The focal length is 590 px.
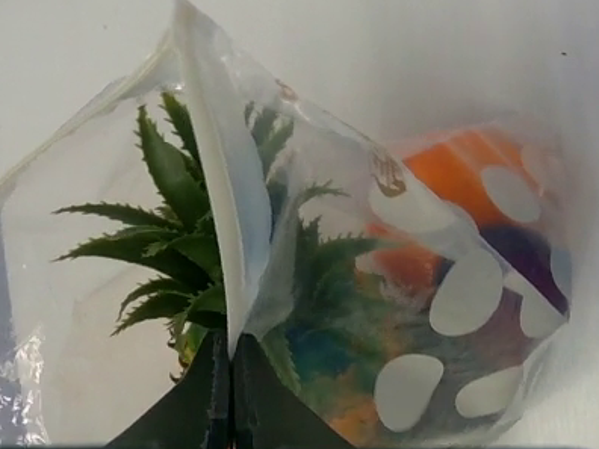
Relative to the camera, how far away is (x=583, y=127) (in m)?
0.289

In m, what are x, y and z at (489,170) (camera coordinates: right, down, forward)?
(0.089, -0.025, 0.295)

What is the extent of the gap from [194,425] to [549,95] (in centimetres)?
26.7

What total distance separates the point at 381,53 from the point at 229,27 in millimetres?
129

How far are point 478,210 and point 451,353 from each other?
80 mm

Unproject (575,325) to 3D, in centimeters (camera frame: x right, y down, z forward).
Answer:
(13.1, 4.9, 29.3)

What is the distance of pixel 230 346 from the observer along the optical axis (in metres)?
0.128

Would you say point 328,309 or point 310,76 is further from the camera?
point 310,76

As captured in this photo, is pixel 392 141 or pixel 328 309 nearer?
pixel 328 309

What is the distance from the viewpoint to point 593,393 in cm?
28.8

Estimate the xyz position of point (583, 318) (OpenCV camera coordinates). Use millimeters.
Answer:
(133, 45, 290)

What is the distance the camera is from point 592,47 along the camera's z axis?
28.6cm

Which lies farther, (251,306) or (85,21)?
(85,21)

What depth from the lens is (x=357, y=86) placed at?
0.363 metres

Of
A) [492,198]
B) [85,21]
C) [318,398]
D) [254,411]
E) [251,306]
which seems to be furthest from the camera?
[85,21]

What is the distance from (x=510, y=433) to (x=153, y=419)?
0.271 metres

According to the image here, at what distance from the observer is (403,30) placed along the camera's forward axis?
13.50 inches

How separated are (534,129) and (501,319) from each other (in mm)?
100

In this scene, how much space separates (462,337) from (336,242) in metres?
0.085

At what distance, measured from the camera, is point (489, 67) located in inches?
12.38

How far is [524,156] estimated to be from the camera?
30.3 centimetres

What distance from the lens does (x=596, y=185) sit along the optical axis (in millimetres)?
286

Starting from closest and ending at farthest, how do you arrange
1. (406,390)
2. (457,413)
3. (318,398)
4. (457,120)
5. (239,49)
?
1. (318,398)
2. (406,390)
3. (457,413)
4. (457,120)
5. (239,49)
